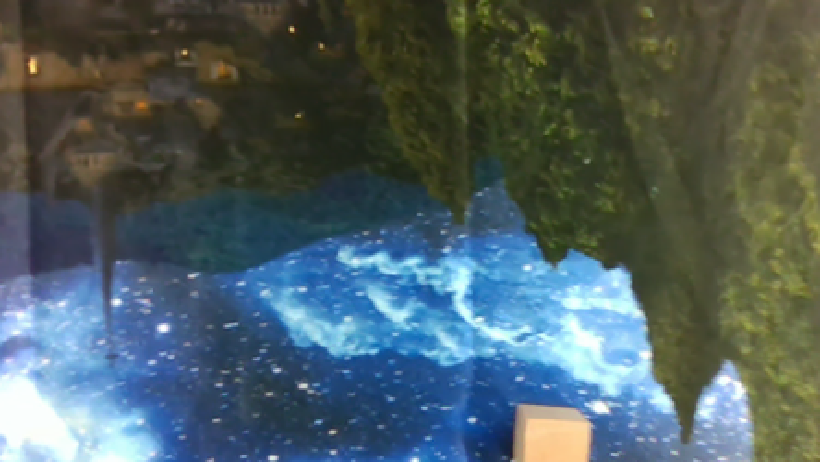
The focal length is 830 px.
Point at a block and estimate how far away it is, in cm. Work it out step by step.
Pixel: (551, 455)
Opposite edges: (516, 442), (589, 448)
Apparent size = √((589 − 516)² + (448 − 442)²) = 73 px
True size ≈ 3.3 cm
Distance = focal length × true size / apparent size = 830 × 3.3 / 73 = 37.5 cm
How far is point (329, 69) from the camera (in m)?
0.389
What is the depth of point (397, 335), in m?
0.401
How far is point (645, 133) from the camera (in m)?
0.397
